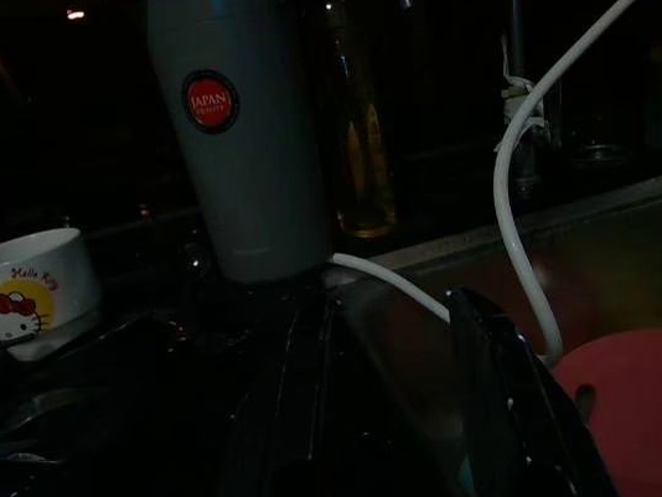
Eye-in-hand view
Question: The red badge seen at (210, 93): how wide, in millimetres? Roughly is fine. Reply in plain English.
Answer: I'd put it at 44 millimetres.

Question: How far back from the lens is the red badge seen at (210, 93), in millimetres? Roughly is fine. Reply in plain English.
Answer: It's 386 millimetres away.

